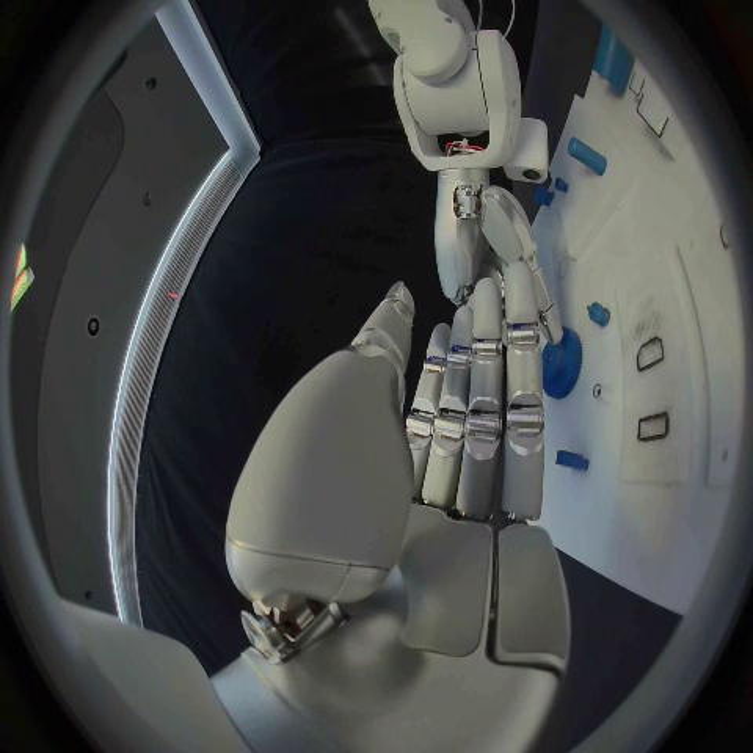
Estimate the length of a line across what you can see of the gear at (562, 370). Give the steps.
Real size ≈ 4.8 cm
Edge pixels: (562, 339), (562, 397)
Size in the image = 397 - 339 = 58 px
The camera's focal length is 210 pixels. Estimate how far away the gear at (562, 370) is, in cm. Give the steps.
Depth = focal length · real size / size in the image = 210 · 4.8 / 58 = 17.4 cm
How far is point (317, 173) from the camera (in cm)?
86.9
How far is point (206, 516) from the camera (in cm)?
61.8
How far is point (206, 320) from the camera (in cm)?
82.3
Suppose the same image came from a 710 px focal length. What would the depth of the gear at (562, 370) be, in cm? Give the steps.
Depth = focal length · real size / size in the image = 710 · 4.8 / 58 = 58.8 cm
